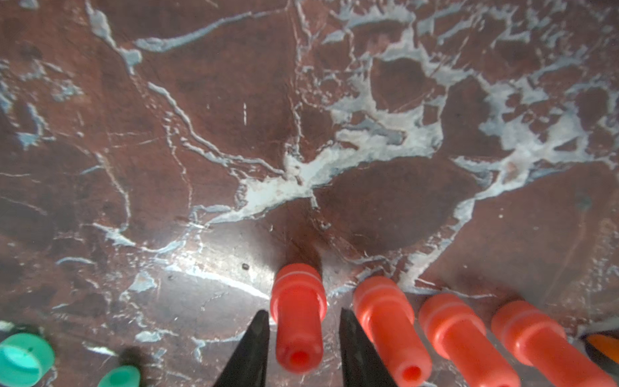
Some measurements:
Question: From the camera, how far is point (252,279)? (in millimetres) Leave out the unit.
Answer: 115

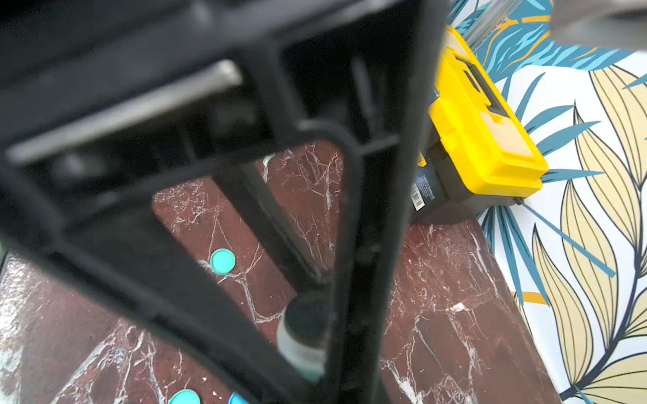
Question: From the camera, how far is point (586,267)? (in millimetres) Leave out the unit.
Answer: 495

